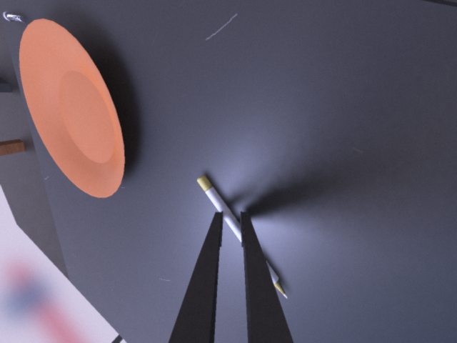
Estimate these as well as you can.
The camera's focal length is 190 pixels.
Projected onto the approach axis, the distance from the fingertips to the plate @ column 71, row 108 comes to 11.7 cm.
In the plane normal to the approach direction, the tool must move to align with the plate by 20.6 cm to the left and 7.2 cm up.
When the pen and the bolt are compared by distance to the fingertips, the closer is the pen.
